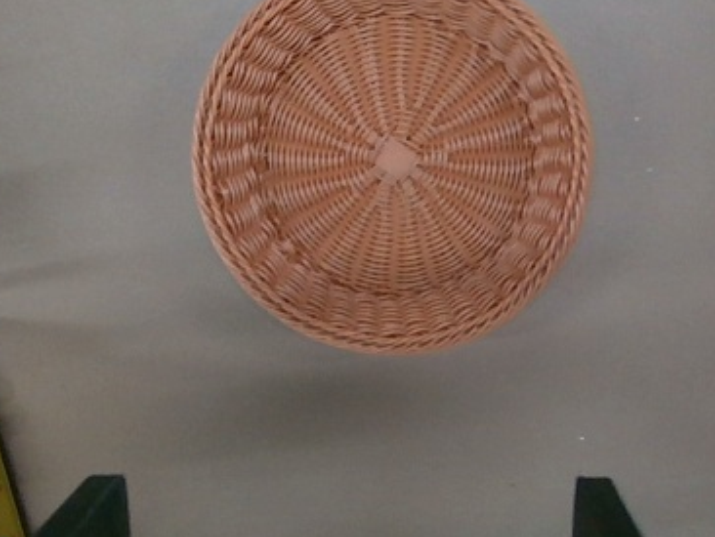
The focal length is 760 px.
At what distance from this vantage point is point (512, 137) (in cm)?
58.5

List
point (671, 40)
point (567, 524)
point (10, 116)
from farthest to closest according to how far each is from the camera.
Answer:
point (567, 524) > point (10, 116) > point (671, 40)

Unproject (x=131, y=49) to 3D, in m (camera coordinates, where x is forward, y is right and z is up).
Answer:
(0.605, -0.177, 0.173)

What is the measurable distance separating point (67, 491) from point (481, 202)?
0.442 metres

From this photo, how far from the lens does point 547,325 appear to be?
62.9cm

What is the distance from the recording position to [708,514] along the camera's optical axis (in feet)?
2.152

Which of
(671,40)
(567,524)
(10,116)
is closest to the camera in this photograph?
(671,40)

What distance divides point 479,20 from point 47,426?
0.497 m

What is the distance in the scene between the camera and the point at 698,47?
0.572 metres

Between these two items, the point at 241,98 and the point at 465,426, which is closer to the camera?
the point at 241,98

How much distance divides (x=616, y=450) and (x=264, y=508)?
31.3 centimetres

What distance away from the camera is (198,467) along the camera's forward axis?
0.679 meters

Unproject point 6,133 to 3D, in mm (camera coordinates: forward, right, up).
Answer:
(627, -281, 109)

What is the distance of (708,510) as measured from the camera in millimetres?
655

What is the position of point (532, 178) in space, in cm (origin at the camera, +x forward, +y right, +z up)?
(58.6, 13.8, 7.1)

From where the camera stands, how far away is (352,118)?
593mm

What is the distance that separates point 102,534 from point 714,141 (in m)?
0.576

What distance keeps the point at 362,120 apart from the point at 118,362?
0.961 feet

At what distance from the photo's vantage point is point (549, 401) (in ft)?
2.110

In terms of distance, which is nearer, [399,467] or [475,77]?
[475,77]

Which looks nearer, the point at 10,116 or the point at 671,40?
the point at 671,40

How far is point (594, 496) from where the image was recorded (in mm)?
134

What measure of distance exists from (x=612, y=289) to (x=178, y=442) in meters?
0.394
